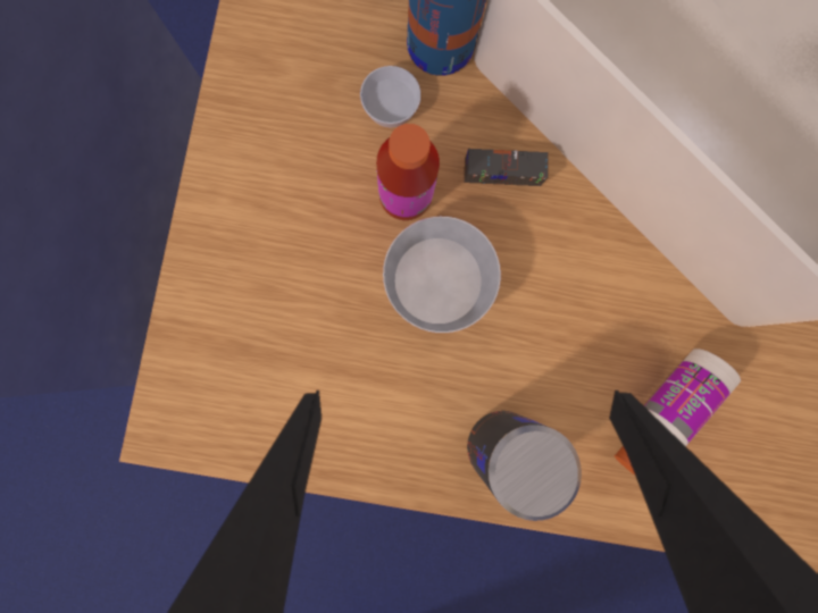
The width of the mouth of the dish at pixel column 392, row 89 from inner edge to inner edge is 54 mm.
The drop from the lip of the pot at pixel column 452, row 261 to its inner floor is 40 mm.
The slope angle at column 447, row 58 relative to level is 90°.
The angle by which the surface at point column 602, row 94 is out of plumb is 0°.
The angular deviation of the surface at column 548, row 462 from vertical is 90°.
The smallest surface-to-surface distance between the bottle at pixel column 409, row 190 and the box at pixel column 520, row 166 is 32 mm.
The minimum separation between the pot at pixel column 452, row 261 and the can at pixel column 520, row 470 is 80 mm.
